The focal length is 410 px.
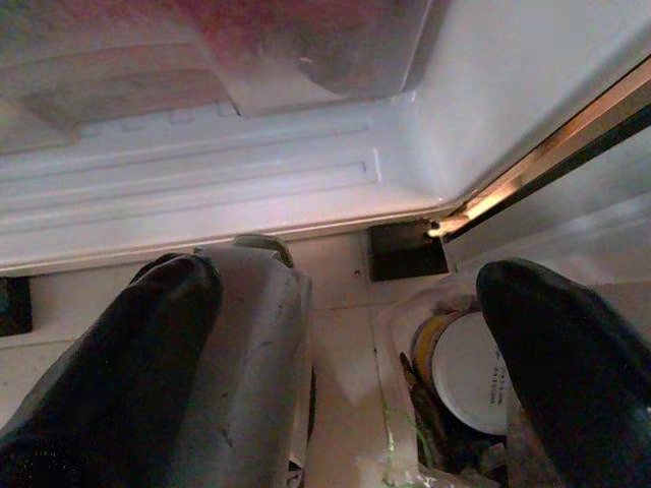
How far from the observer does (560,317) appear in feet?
0.237

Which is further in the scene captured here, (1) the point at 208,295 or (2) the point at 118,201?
(2) the point at 118,201

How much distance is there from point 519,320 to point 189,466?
0.073m

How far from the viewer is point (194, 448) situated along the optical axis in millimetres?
84

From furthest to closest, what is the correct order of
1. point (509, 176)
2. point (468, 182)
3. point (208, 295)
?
point (468, 182) > point (509, 176) > point (208, 295)

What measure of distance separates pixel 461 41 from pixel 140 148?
306 mm

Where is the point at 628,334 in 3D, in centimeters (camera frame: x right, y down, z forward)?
(4.7, 1.5, 6.4)

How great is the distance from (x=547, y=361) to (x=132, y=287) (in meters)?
0.078

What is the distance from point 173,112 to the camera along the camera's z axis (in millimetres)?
399

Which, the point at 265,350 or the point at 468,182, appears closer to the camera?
the point at 265,350

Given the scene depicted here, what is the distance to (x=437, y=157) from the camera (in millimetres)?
384

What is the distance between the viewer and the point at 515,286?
8.7cm

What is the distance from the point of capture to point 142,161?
0.403 m

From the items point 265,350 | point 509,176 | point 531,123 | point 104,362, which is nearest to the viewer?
point 104,362

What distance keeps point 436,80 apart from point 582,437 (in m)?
0.294

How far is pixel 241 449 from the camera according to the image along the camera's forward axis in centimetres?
9.3

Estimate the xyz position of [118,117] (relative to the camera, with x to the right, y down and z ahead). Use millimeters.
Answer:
(-205, -120, 404)

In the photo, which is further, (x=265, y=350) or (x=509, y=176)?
(x=509, y=176)

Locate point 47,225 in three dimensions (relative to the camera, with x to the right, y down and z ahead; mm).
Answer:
(-295, -15, 433)

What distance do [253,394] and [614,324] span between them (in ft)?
0.259

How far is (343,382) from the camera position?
0.502m

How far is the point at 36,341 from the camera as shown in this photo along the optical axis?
51.0cm

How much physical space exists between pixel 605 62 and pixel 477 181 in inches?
7.43
